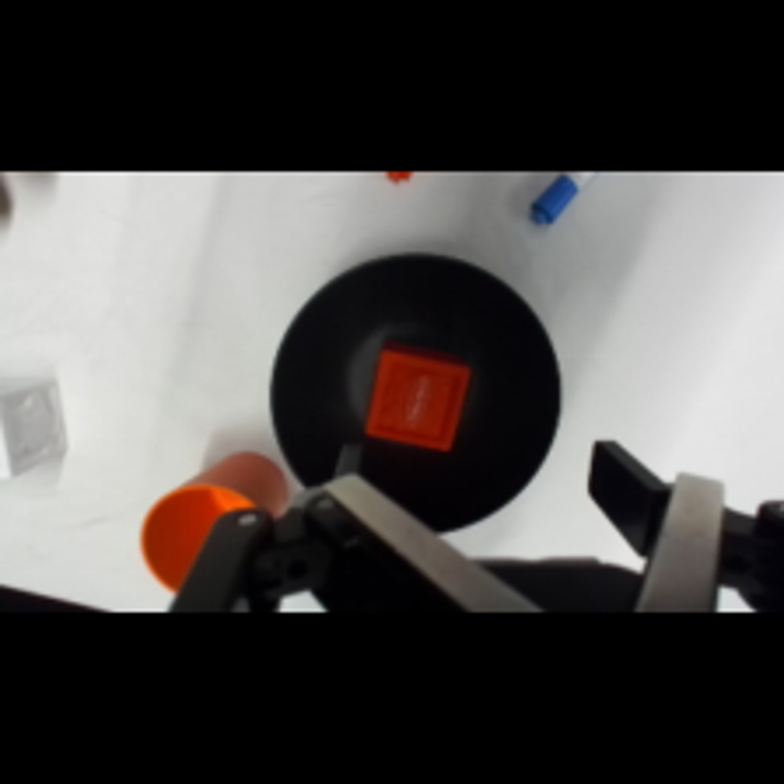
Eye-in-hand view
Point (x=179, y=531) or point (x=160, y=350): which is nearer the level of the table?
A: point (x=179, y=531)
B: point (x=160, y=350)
B
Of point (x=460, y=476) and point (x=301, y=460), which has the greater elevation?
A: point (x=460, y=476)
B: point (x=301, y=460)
B
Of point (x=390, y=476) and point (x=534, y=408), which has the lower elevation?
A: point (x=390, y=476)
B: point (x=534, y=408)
A
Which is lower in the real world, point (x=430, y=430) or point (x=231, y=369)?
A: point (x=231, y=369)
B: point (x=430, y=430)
A
